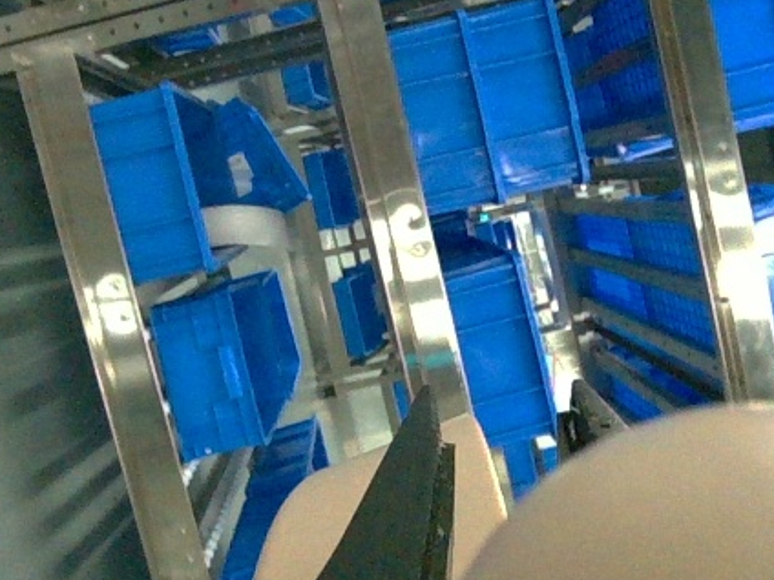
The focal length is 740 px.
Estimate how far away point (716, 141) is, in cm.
125.1
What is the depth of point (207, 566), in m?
1.38
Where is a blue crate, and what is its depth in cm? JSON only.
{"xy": [490, 141], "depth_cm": 131.1}
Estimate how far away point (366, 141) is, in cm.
127.7
